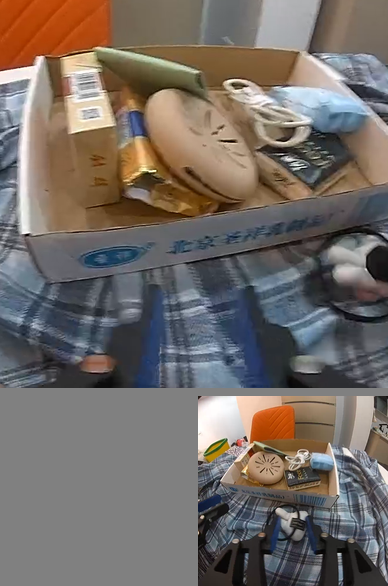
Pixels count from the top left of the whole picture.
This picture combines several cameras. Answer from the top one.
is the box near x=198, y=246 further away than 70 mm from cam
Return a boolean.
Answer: True
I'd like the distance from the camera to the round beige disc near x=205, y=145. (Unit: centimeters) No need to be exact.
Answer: The round beige disc near x=205, y=145 is at a depth of 19 cm.
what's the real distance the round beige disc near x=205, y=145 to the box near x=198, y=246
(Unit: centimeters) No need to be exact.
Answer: The direct distance between the round beige disc near x=205, y=145 and the box near x=198, y=246 works out to 5 cm.
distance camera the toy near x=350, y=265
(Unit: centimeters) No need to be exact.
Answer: Measured from the camera, the toy near x=350, y=265 is 17 cm away.
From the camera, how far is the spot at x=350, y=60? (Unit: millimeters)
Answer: The depth of the spot at x=350, y=60 is 418 mm.
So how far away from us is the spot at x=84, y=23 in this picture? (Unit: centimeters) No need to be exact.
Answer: From where the picture was taken, the spot at x=84, y=23 is about 47 cm away.
